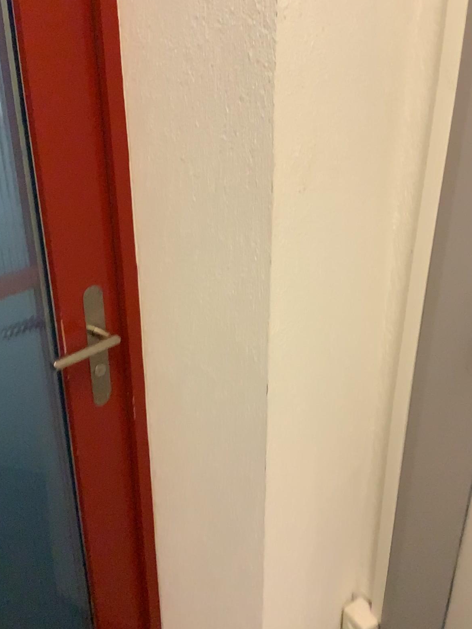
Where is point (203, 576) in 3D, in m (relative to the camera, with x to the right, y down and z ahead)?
(-0.06, 0.51, 1.28)

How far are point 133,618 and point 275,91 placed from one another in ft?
3.96

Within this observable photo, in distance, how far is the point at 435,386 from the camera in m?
1.10

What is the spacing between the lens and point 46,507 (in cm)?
210

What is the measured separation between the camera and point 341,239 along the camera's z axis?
3.24ft

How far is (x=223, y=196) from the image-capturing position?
0.88 metres

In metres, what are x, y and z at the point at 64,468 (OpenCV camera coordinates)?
(-0.35, 0.31, 1.33)

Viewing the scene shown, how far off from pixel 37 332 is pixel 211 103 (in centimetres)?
52

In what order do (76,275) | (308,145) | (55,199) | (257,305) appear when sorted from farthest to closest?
1. (76,275)
2. (55,199)
3. (257,305)
4. (308,145)

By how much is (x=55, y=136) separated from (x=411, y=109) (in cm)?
55

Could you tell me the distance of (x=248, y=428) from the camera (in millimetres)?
1015

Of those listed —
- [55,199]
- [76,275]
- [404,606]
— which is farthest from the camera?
[404,606]

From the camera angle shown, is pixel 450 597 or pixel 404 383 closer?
pixel 404 383

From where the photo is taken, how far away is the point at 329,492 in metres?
1.23

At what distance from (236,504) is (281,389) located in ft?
0.81

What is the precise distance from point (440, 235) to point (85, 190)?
552mm

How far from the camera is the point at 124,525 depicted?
4.34 ft

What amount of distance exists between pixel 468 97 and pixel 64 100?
1.87ft

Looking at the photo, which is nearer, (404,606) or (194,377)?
(194,377)

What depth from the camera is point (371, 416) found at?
1252 mm

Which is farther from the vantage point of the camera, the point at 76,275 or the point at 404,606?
the point at 404,606

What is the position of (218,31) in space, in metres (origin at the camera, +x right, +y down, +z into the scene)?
(-0.02, -0.35, 0.79)

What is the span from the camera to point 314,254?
0.94 m
